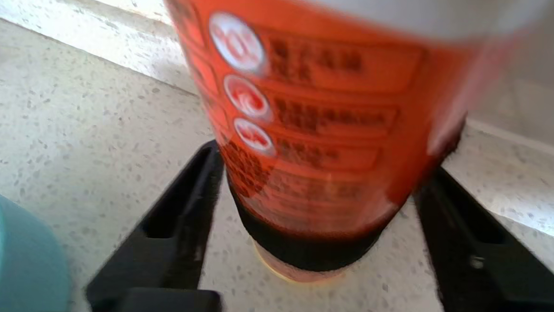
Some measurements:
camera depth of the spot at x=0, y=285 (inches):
4.3
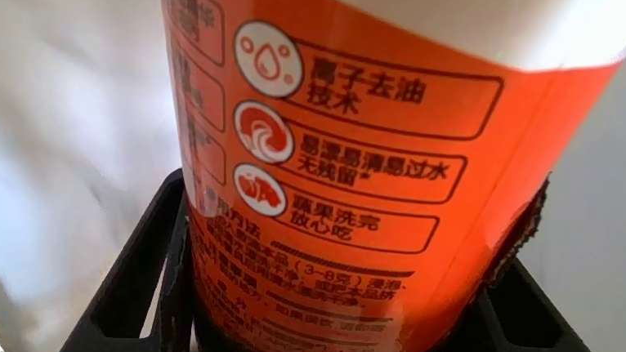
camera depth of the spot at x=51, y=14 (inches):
14.3
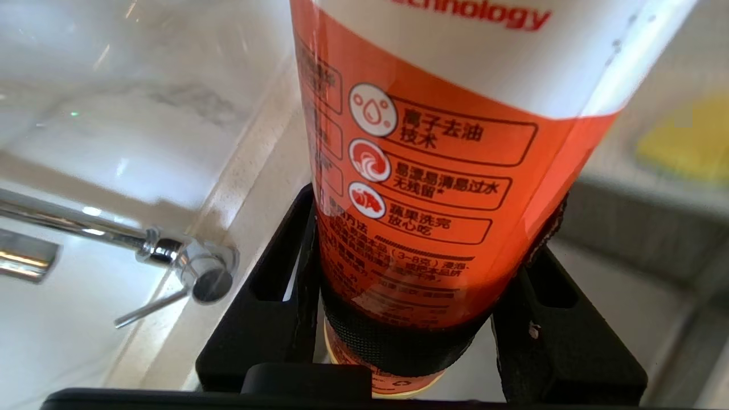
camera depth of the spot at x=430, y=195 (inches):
2.0
